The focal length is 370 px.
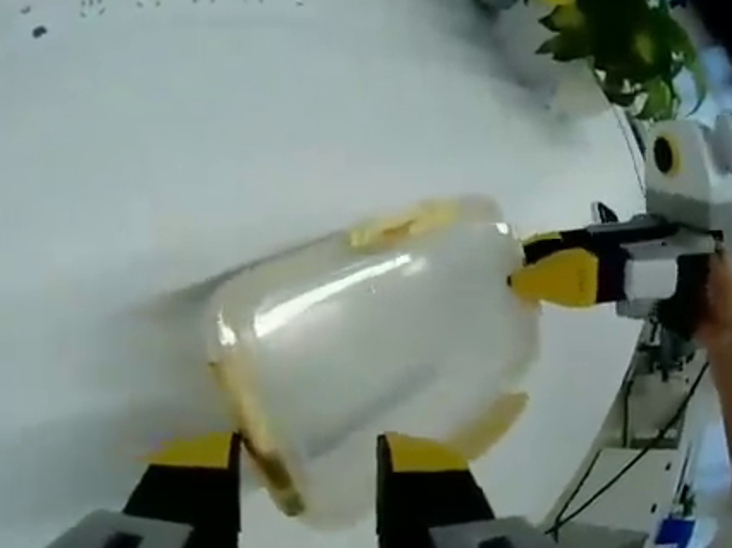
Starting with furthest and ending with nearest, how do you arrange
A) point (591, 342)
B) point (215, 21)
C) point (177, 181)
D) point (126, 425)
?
point (591, 342), point (215, 21), point (177, 181), point (126, 425)

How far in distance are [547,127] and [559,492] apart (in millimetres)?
500

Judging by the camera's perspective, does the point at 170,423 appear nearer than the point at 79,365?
No

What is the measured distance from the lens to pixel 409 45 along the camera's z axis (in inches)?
12.04

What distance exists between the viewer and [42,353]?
11.4cm

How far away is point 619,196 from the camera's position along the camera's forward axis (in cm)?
67.8

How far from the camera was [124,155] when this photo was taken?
151mm

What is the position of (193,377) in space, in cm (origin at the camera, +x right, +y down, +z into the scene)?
(-8.2, 5.1, 15.7)

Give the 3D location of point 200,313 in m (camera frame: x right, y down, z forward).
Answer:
(-0.081, 0.020, 0.165)

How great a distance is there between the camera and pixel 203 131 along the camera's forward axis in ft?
0.585

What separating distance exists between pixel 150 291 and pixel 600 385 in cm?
57.1

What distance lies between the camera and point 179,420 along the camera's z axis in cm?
14.9

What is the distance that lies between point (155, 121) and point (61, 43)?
96 mm

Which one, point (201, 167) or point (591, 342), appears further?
point (591, 342)

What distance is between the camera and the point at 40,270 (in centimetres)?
11.9

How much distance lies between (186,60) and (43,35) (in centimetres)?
10.7

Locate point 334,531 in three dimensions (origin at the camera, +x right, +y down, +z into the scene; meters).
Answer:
(-0.014, 0.162, 0.186)

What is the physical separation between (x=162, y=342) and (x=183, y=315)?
0.057 ft

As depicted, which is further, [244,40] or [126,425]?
[244,40]

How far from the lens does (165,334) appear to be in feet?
0.501

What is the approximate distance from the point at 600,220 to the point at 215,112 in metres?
0.596

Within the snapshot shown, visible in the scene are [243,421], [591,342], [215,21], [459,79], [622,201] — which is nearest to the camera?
[243,421]

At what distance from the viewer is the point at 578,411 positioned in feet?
1.275
